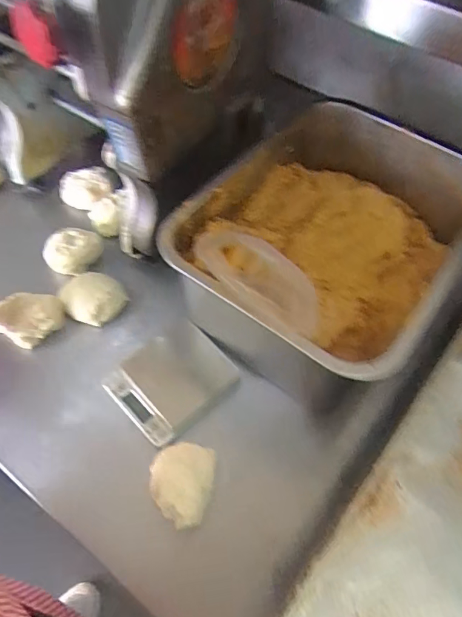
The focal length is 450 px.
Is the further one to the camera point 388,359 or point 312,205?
point 312,205

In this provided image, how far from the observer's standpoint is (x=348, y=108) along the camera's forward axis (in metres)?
0.579

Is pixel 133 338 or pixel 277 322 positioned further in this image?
pixel 133 338

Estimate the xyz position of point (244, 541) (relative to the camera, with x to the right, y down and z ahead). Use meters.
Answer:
(0.016, 0.293, 0.570)

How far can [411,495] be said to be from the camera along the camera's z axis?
0.369 metres

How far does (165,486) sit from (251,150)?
1.283ft

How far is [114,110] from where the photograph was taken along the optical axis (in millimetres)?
394

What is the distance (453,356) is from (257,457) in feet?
0.862

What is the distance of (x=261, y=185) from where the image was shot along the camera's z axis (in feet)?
1.851

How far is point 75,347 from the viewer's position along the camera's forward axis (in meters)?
0.556

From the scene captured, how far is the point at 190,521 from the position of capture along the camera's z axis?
0.421 m

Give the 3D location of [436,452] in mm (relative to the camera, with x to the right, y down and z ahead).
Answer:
(175, 122, 385)

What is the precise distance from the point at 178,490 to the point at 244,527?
193 millimetres

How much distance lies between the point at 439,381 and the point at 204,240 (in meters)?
0.253

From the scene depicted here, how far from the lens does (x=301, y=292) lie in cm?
33.0

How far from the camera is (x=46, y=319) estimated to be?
0.525 m

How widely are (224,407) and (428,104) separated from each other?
72.4cm

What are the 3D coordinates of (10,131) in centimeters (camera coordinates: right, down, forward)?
(-28.0, -22.4, 57.8)

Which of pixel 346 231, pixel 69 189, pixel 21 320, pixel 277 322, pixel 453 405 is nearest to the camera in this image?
pixel 277 322

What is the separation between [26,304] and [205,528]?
0.358 m

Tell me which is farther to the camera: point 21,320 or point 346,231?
point 346,231

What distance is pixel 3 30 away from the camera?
0.442 meters

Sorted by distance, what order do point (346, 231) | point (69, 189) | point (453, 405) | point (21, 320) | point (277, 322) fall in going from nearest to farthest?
point (277, 322) → point (453, 405) → point (21, 320) → point (346, 231) → point (69, 189)
